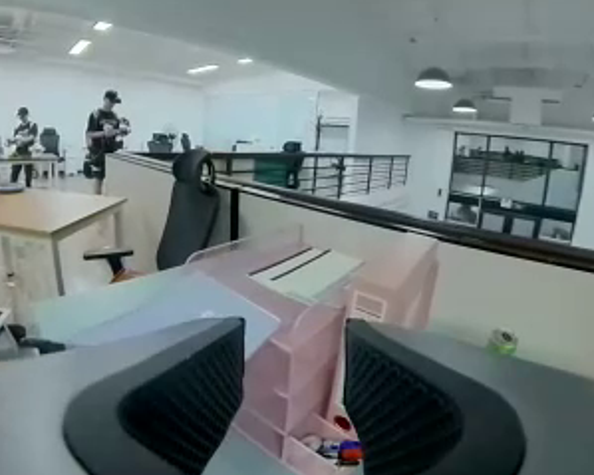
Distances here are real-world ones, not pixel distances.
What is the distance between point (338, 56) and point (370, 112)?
170.2 cm

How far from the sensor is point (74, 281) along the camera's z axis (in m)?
2.42

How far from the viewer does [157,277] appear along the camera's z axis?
97.1cm

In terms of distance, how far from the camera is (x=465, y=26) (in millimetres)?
3720

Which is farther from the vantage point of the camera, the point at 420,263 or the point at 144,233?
the point at 144,233

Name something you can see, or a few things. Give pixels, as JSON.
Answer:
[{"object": "organizer", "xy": [322, 293]}]

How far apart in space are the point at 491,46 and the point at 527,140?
2.59m

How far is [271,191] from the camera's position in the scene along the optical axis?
1204 mm

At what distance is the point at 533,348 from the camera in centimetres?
68.5

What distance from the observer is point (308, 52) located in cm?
354.7

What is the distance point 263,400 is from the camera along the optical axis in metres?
0.42

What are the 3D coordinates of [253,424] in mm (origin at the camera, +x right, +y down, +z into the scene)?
(-68, 301, 458)

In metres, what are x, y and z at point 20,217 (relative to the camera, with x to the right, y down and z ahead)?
(-1.460, -0.037, 1.269)

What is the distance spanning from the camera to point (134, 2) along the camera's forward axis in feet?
6.20

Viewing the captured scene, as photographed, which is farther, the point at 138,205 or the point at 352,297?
the point at 138,205

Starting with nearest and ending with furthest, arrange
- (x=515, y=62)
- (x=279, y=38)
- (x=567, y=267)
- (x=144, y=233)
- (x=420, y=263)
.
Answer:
(x=420, y=263)
(x=567, y=267)
(x=144, y=233)
(x=279, y=38)
(x=515, y=62)

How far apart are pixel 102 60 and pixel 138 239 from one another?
5572 mm

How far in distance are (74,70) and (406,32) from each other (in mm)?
6698
